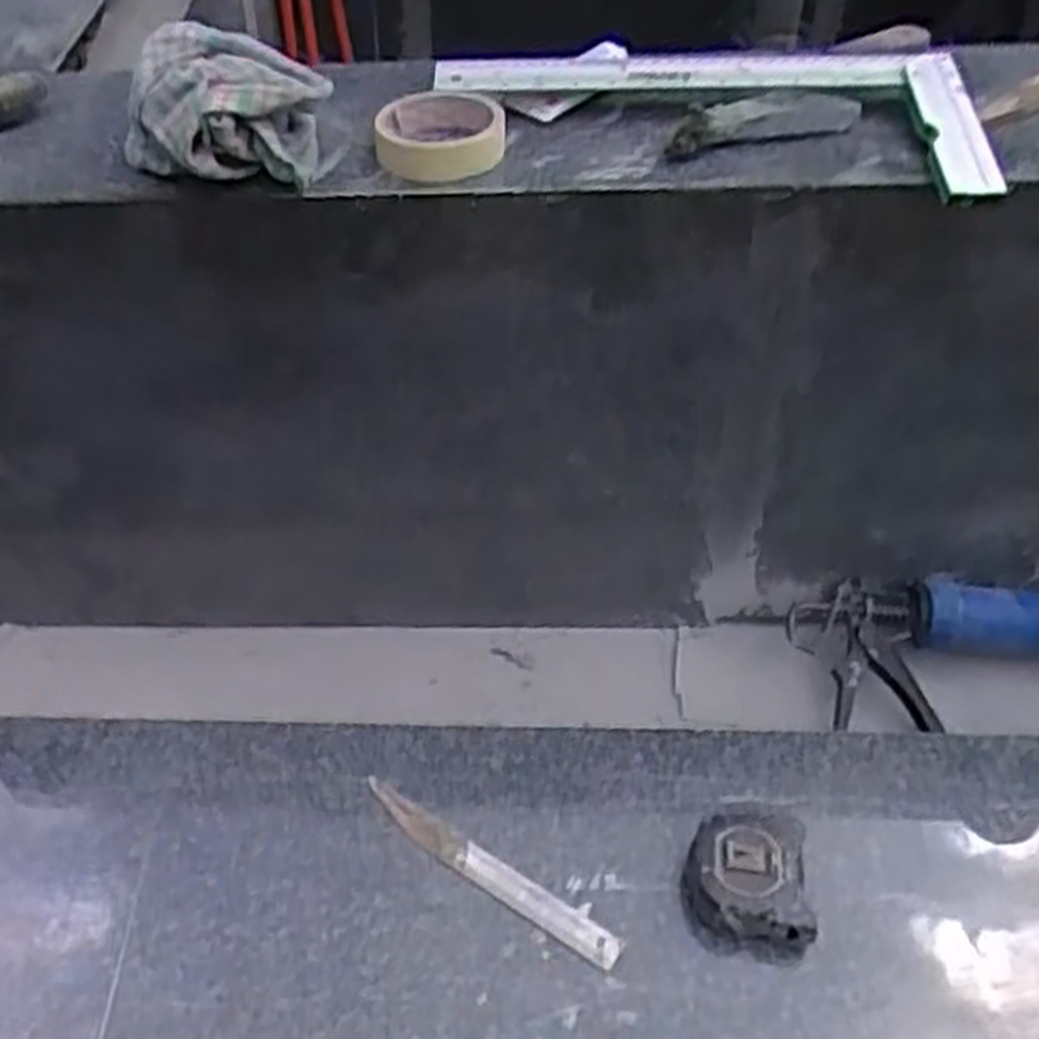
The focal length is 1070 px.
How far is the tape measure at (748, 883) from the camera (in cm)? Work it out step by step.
Edge pixels: (756, 809), (756, 954)
Real span across the view ≈ 10.3 cm
Apparent span = 954 - 809 = 145 px
Depth = focal length * real span / apparent span = 1070 * 10.3 / 145 = 76.0 cm
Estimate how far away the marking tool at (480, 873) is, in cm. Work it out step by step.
Edge pixels: (371, 788), (618, 958)
Real span across the view ≈ 22.3 cm
Apparent span = sqrt((618 - 371)^2 + (958 - 788)^2) = 300 px
Depth = focal length * real span / apparent span = 1070 * 22.3 / 300 = 79.5 cm
